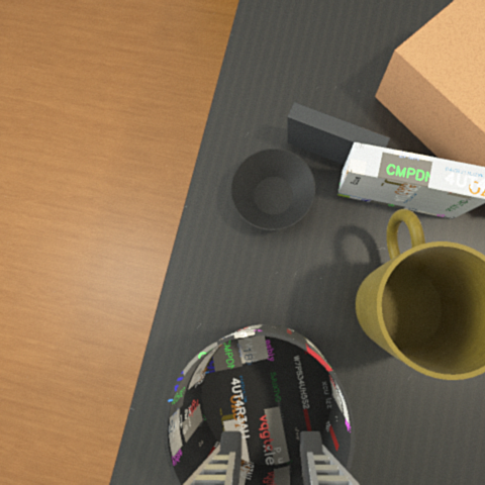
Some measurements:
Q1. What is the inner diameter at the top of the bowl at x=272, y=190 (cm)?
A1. 8.1 cm

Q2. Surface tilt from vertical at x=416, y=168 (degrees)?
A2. 90°

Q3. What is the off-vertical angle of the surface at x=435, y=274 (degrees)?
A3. 3°

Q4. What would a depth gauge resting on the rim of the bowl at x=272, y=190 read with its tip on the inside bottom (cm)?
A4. 2.3 cm

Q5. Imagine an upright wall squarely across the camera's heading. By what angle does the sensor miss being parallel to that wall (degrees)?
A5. 78°

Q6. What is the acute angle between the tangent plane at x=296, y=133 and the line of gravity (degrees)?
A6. 0°

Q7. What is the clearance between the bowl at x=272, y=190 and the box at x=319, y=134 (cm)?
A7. 2.0 cm

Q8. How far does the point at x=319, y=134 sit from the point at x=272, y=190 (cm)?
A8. 7.4 cm

